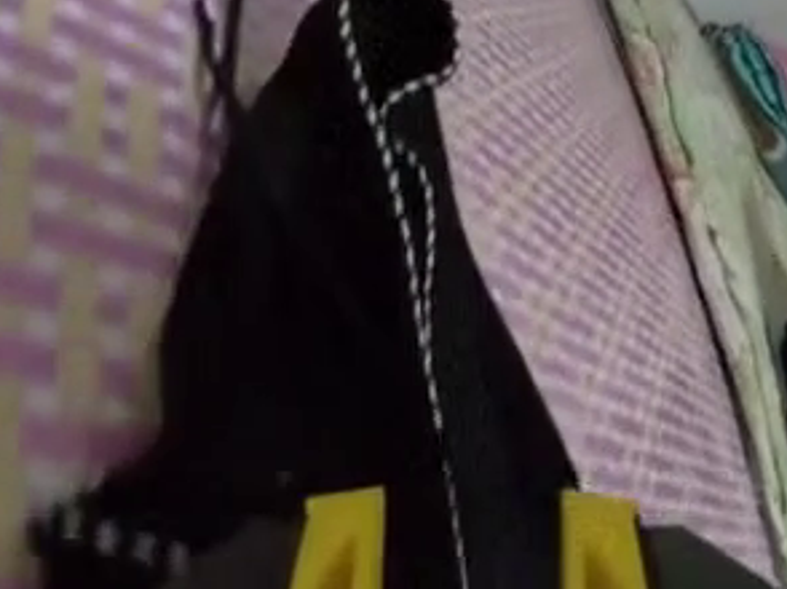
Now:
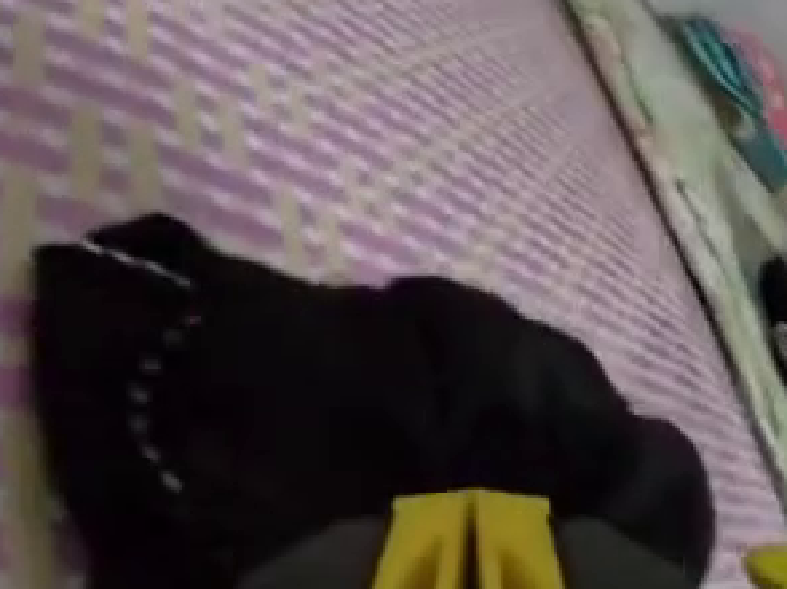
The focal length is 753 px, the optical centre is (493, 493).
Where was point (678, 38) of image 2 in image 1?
[719, 49]
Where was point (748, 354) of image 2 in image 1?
[763, 424]
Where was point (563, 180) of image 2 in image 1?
[595, 245]
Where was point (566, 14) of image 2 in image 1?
[610, 31]
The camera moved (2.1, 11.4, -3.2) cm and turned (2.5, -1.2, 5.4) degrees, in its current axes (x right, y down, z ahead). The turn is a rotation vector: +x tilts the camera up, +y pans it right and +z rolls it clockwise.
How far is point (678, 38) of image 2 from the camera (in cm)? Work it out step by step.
Match in image 1: (719, 49)
Lens distortion: too large to triangulate
Depth by eye ≈ 202.8 cm
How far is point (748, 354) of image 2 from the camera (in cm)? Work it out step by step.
Match in image 1: (763, 424)
Lens distortion: too large to triangulate
Depth by eye ≈ 105.8 cm
